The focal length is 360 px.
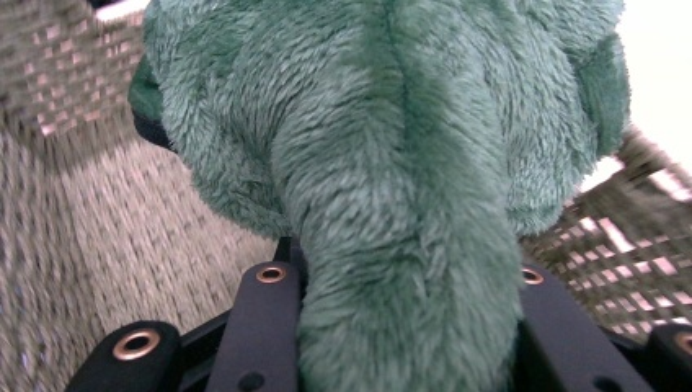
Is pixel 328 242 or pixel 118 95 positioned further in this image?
pixel 118 95

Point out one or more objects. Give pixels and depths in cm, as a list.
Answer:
- furry green toy (392, 188): 6.3 cm
- weave (627, 252): 16.5 cm

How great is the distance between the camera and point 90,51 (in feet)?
0.765

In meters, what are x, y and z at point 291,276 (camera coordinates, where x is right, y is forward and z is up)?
(-0.012, 0.080, -0.018)

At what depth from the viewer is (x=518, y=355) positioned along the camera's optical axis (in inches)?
2.53

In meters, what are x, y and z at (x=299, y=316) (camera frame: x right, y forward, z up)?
(-0.009, 0.069, -0.023)

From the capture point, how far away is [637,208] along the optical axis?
0.151 meters

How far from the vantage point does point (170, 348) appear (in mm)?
63

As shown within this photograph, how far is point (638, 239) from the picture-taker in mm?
157

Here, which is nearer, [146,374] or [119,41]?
[146,374]

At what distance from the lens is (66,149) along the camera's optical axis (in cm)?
26.3

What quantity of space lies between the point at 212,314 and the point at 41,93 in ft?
0.627

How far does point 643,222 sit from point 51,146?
0.368 m

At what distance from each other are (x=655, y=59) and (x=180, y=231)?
392mm

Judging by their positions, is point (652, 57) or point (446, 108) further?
point (652, 57)

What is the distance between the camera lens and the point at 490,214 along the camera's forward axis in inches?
2.57

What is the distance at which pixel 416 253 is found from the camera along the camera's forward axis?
0.060 meters

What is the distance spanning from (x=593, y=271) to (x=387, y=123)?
18.4cm
